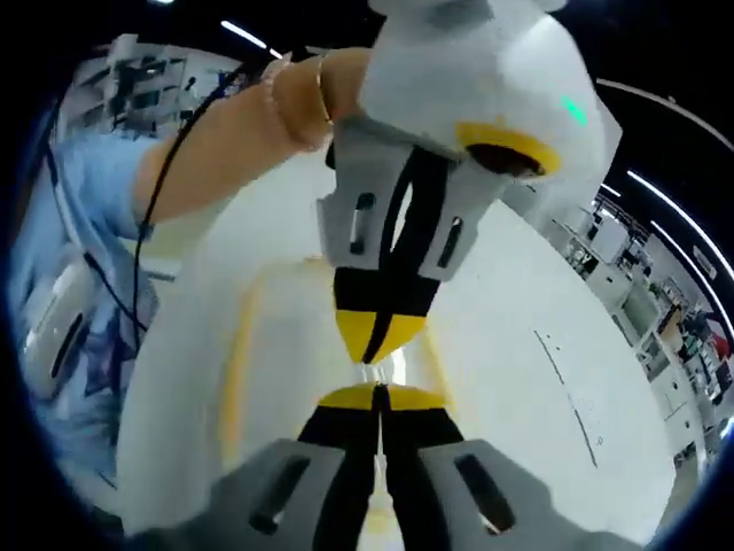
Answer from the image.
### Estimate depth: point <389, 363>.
Approx. 253 mm

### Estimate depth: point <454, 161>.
Approx. 96 mm

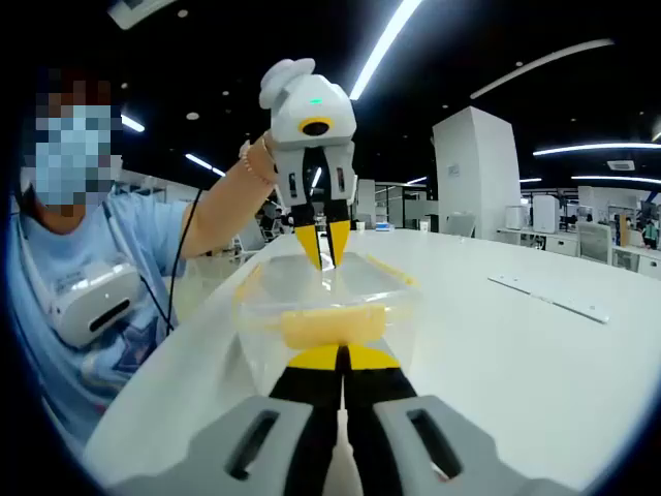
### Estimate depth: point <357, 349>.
Approx. 104 mm

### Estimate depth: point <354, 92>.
Approx. 2266 mm

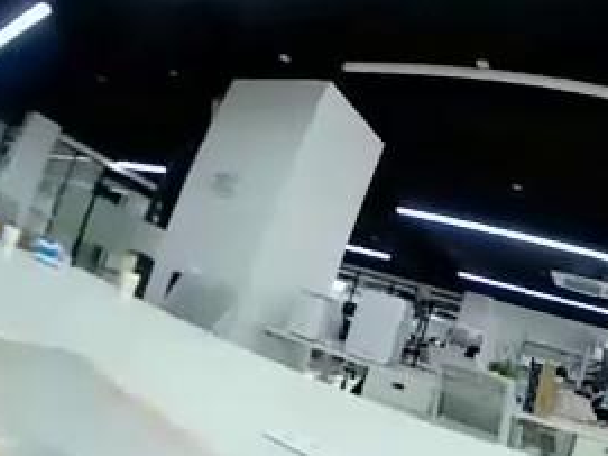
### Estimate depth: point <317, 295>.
Approx. 3002 mm

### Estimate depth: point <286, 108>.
Approx. 3592 mm

